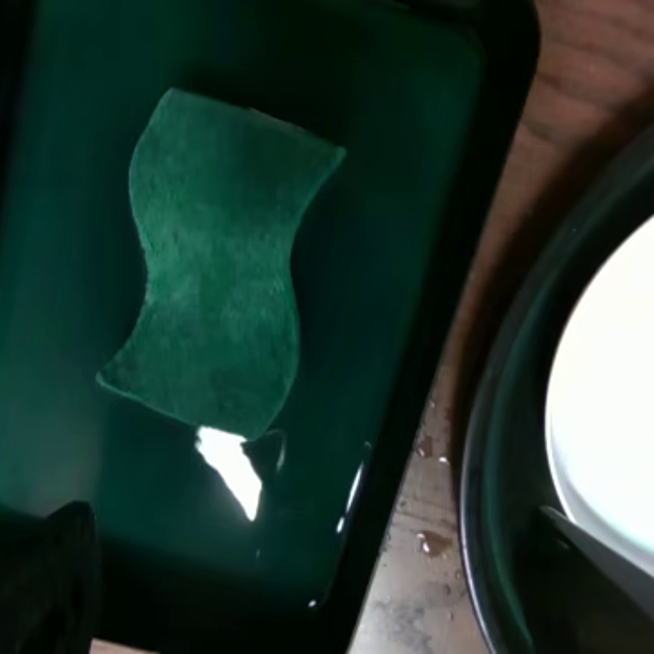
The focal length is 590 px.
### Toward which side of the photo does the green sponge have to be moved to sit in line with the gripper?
Right.

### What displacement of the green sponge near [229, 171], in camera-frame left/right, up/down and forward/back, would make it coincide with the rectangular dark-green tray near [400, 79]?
Right 0.063 metres, up 0.042 metres, forward 0.021 metres.

